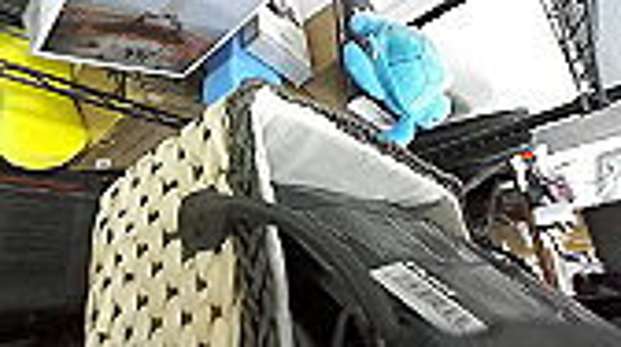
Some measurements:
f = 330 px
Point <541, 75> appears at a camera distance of 1.0 metres.
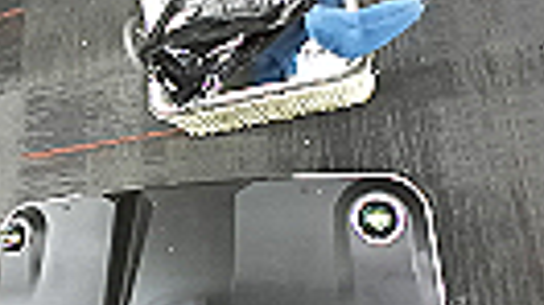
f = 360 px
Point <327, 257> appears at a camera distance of 0.4 metres.
